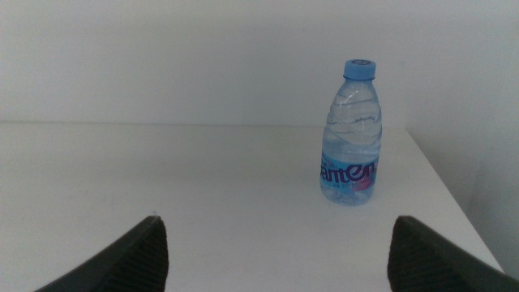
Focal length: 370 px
Would the blue cap at (359,68) overhang the gripper less than the bottle at (352,135) does?
yes
Would a sticker reading 'bigger of the pair' be misplaced if it went on the bottle at (352,135) rather than the blue cap at (359,68)?
no
Which side of centre, left or right, is the only one the bottle at (352,135) is present in?
right
Suppose the image is mirrored top-to-bottom; is the bottle at (352,135) then positioned lower in it than the blue cap at (359,68)?
no
Is a rightward sweep from the image centre the one that risks meeting the bottle at (352,135)?
yes
